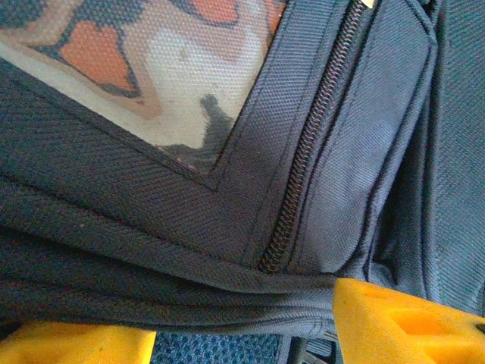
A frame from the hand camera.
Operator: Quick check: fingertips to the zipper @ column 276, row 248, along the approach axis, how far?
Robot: I'd say 1.5 cm.
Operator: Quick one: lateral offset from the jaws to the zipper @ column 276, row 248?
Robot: Should be 1.1 cm to the right.
